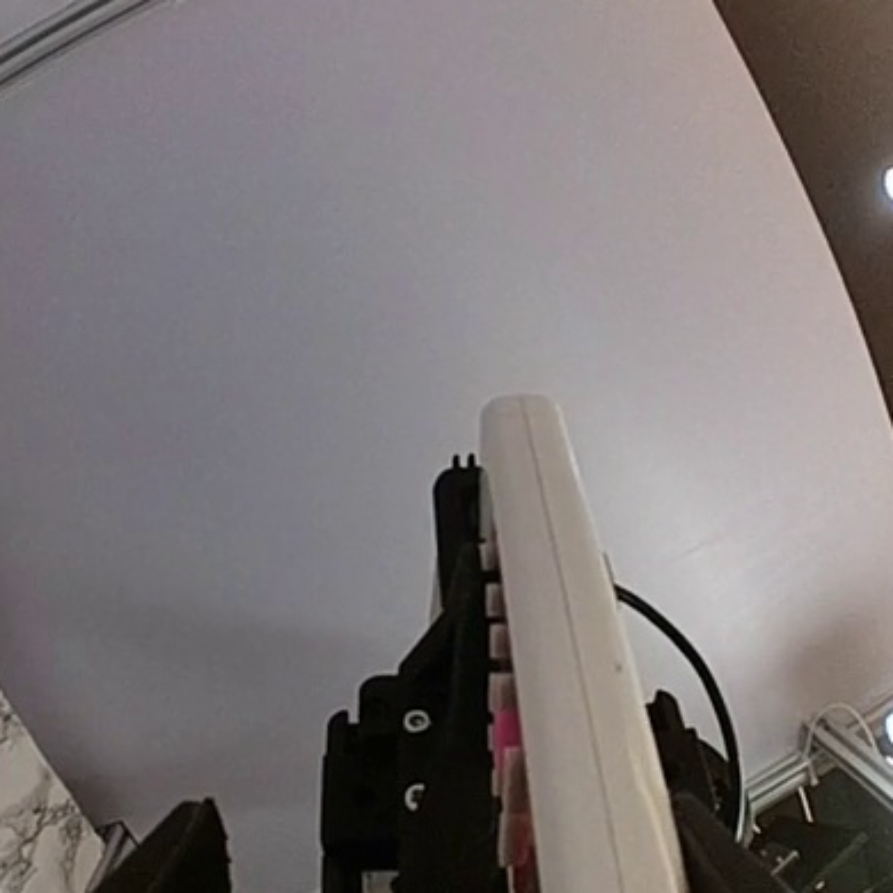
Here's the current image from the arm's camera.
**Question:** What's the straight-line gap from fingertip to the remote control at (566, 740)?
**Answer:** About 1.0 in

